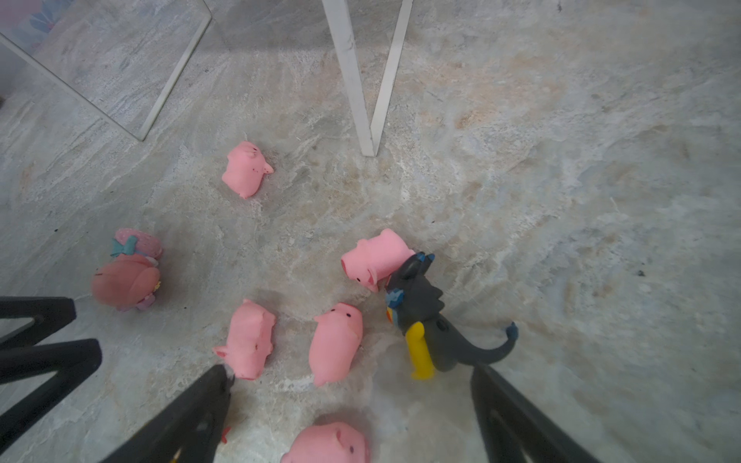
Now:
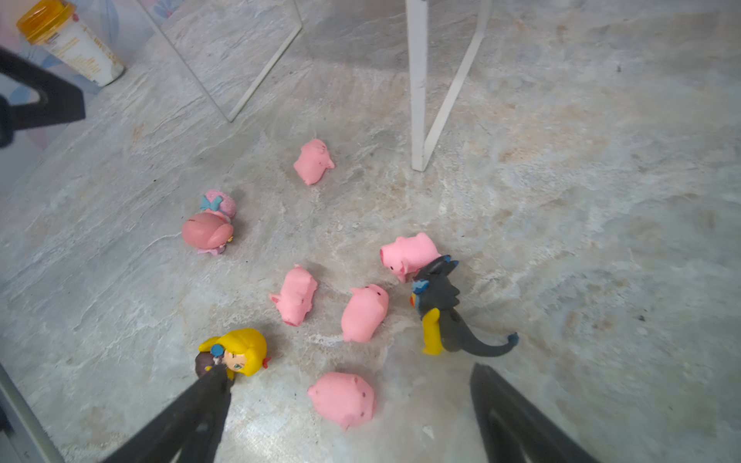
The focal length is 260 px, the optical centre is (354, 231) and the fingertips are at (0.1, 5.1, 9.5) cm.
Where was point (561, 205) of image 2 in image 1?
[532, 165]
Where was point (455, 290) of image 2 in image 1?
[437, 291]
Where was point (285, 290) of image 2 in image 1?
[232, 339]
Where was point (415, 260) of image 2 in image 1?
[383, 265]
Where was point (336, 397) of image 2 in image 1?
[317, 461]
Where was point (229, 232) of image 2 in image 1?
[154, 278]
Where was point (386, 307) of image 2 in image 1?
[360, 330]
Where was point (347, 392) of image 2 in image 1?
[329, 453]
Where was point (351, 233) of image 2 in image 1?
[306, 245]
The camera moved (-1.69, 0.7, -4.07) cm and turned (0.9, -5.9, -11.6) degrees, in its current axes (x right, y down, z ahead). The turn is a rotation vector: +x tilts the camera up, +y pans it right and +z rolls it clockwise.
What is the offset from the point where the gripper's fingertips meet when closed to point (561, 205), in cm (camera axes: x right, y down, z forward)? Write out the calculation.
Match in image 1: (532, 165)
Lens distortion: small
Corrected for the turn = (532, 165) rotated by (-0.9, 5.9, 11.6) degrees = (584, 207)
Shift in x = 584 - 561 = 23 px
Pixels from centre = 584 - 354 = 230 px
Depth = (focal length * move right - pixels from centre * move ahead) / shift = (260 * (-1.69) - 230 * (-4.07)) / 23 = (-439.4 - (-936.1)) / 23 = 496.7 / 23 = 21.6 cm
Right of the camera ~ 17.3 cm
Down from the camera ~ -2.0 cm
Offset = (right, down, depth) - fingertips = (17.3, -2.0, 21.6) - (0.1, 5.1, 9.5) = (17.2, -7.1, 12.1) cm
Between the fingers? no
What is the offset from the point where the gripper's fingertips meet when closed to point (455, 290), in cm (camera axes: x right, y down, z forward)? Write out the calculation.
Match in image 1: (437, 291)
Lens distortion: small
Corrected for the turn = (437, 291) rotated by (-0.9, 5.9, 11.6) degrees = (453, 317)
Shift in y = 317 - 290 = 27 px
Pixels from centre = 317 - 231 = 86 px
Depth = (focal length * move down - pixels from centre * move ahead) / shift = (260 * 0.7 - 86 * (-4.07)) / 27 = (182 - (-350.02)) / 27 = 532.02 / 27 = 19.7 cm
Right of the camera ~ 7.7 cm
Down from the camera ~ 4.2 cm
Offset = (right, down, depth) - fingertips = (7.7, 4.2, 19.7) - (0.1, 5.1, 9.5) = (7.6, -0.9, 10.2) cm
Between the fingers? no
